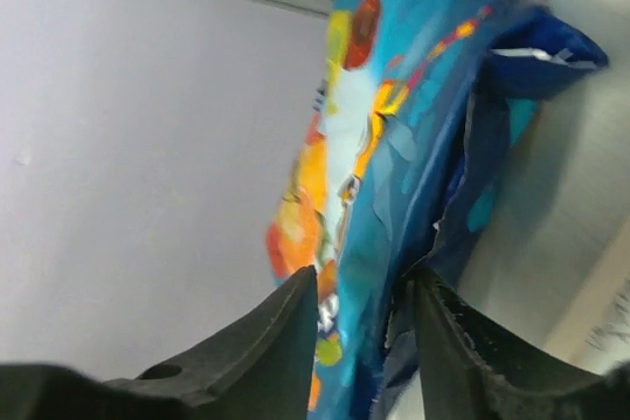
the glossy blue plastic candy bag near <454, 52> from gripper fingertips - 7cm
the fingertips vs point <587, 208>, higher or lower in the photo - lower
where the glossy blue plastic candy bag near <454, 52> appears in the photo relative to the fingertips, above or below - above
